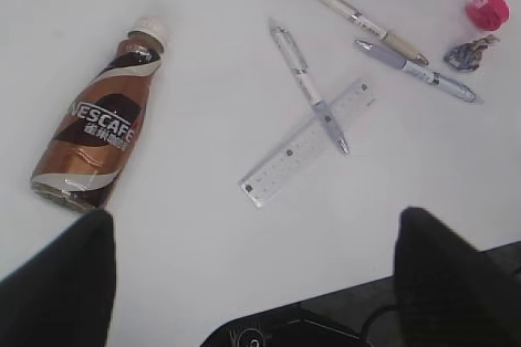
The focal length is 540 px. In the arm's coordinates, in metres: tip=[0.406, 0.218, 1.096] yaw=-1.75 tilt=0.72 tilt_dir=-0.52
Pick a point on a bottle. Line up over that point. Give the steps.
Bottle: at (82, 164)
Spot straight below the gripper: (127, 266)
Gap right in the picture ≈ -0.041 m
Gap up in the picture ≈ 0.069 m
Picture right, in the arm's axes = (cos(yaw), sin(yaw)) = (cos(-1.75), sin(-1.75)) = (-0.178, -0.984)
Picture up, in the arm's axes = (-sin(yaw), cos(yaw)) = (0.984, -0.178)
Move = gap right × picture right + gap up × picture up = -0.041 × (-0.178, -0.984) + 0.069 × (0.984, -0.178) = (0.075, 0.028) m
New position = tip + move = (0.406, 0.218) + (0.075, 0.028) = (0.481, 0.246) m
Distance to move = √(0.075² + 0.028²) = 0.080 m
Already lined up (within 0.02 m)? 0.080 ≥ 0.02, so no
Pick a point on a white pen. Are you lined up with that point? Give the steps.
White pen: at (281, 34)
Spot straight below the gripper: (127, 266)
Gap right in the picture ≈ 0.129 m
Gap up in the picture ≈ 0.214 m
Picture right, in the arm's axes = (cos(yaw), sin(yaw)) = (cos(-1.75), sin(-1.75)) = (-0.178, -0.984)
Picture up, in the arm's axes = (-sin(yaw), cos(yaw)) = (0.984, -0.178)
Move = gap right × picture right + gap up × picture up = 0.129 × (-0.178, -0.984) + 0.214 × (0.984, -0.178) = (0.188, -0.165) m
New position = tip + move = (0.406, 0.218) + (0.188, -0.165) = (0.594, 0.053) m
Distance to move = √(0.188² + (-0.165)²) = 0.250 m
Lined up (within 0.02 m)? 0.250 ≥ 0.02, so no
